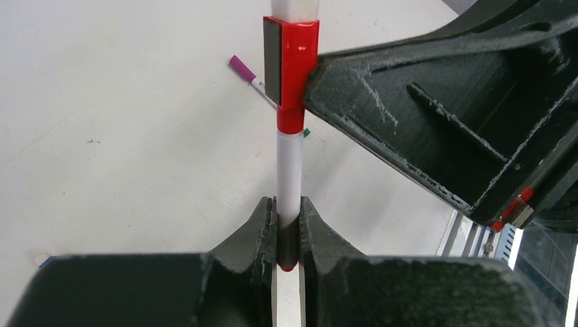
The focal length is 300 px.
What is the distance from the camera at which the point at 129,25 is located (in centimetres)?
35.1

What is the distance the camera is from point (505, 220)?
108mm

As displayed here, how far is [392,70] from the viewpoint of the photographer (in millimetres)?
91

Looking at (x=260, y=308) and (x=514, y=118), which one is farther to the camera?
(x=514, y=118)

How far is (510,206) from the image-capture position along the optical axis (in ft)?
0.35

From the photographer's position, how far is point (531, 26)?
3.84 inches

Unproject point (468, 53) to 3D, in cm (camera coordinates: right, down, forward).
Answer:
(5.6, -3.6, 9.4)

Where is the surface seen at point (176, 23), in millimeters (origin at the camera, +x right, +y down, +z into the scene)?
(-148, -181, 372)

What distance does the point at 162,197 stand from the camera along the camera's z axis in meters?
0.31

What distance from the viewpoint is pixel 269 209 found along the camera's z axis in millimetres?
121

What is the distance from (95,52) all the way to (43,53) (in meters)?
0.05

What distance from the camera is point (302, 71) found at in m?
0.08

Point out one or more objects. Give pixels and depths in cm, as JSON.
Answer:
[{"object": "thin stick pen", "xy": [289, 171], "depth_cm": 10.1}]

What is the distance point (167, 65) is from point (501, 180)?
0.36m

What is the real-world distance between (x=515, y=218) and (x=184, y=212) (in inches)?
11.07

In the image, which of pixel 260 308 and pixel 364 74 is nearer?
pixel 260 308

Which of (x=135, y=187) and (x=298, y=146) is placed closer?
(x=298, y=146)

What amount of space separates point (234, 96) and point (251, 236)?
0.990ft
